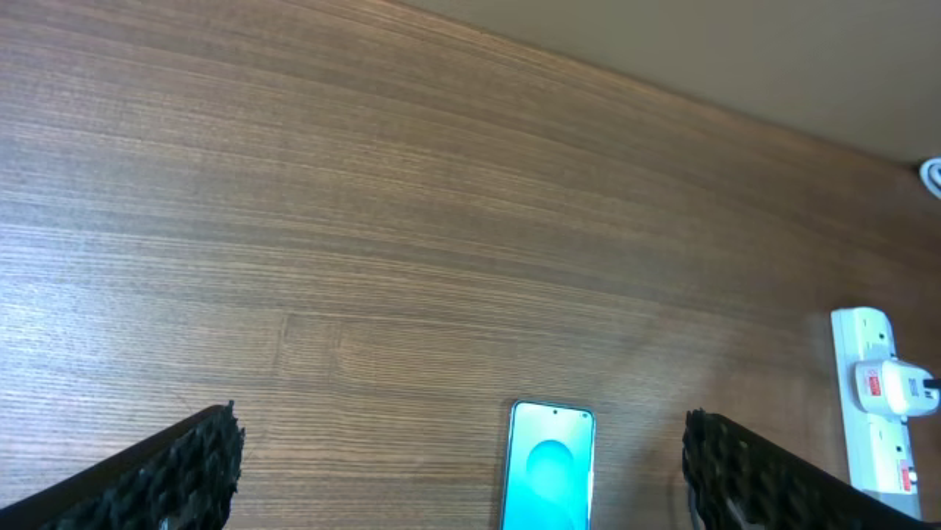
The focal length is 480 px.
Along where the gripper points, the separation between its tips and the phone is 191 millimetres.
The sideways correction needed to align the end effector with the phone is 60 millimetres to the right.
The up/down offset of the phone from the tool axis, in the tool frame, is 210 millimetres down.
